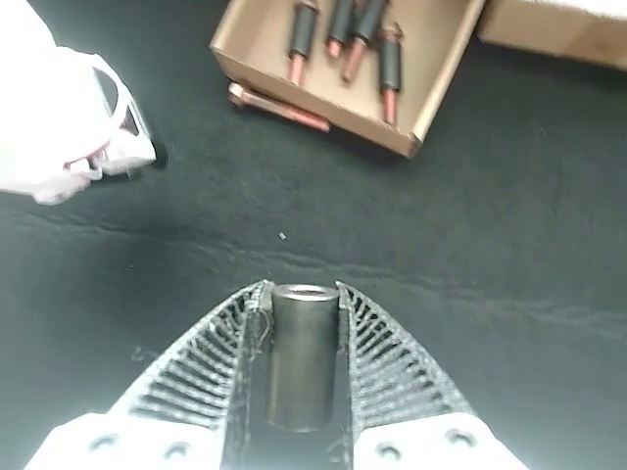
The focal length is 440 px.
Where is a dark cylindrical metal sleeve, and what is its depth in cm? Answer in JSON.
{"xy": [305, 363], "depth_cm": 12.4}
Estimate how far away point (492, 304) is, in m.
0.316
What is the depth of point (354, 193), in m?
0.336
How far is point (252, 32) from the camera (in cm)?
33.6
